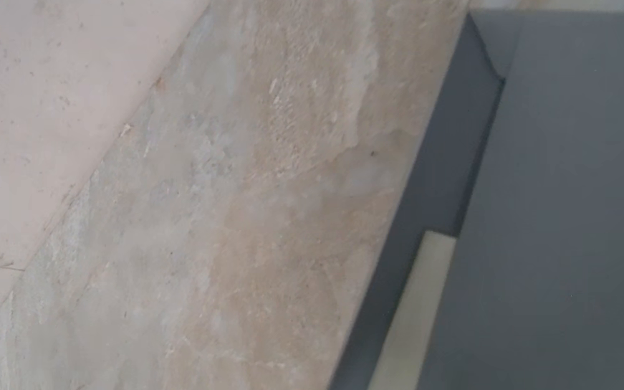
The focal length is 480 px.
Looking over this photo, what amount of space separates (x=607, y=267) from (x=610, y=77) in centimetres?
3.7

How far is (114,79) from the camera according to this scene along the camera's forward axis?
22.0 cm

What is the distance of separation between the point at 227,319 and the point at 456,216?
3.51 inches

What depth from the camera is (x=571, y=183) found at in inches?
4.39

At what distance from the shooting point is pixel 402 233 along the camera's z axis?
12.6cm

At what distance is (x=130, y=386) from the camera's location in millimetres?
203

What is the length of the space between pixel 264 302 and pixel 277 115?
0.061 meters

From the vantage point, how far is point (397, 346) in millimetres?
128

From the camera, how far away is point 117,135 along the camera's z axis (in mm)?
244

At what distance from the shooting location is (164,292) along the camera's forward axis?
0.199m

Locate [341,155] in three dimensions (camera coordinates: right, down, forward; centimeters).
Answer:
(0.8, -1.0, 15.2)

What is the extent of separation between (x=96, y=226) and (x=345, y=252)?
0.162m

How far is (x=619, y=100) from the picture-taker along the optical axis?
0.109 metres

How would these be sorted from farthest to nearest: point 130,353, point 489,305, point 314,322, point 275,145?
point 130,353 → point 275,145 → point 314,322 → point 489,305

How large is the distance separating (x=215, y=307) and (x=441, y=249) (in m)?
0.090

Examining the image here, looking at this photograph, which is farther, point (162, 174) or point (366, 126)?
point (162, 174)

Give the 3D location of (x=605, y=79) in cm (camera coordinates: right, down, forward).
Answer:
(6.0, -2.1, 11.2)

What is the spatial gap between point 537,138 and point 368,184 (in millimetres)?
44

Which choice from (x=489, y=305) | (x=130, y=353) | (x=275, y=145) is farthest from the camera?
(x=130, y=353)

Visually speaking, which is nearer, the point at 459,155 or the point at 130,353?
the point at 459,155

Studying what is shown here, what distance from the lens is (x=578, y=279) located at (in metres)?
0.106

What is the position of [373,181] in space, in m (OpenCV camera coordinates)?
(0.017, -0.002, 0.143)
